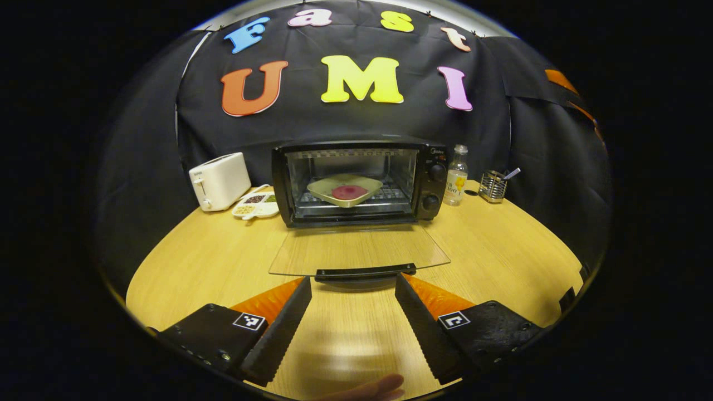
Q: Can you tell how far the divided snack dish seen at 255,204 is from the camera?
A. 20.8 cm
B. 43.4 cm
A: B
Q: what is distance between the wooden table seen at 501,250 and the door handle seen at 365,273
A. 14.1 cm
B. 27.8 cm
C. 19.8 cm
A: B
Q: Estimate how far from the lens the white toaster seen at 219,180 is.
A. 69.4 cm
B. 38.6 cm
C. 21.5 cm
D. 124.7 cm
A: B
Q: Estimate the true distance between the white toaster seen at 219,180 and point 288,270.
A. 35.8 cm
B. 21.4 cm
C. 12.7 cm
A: A
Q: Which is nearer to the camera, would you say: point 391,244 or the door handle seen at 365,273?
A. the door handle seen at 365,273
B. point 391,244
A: A
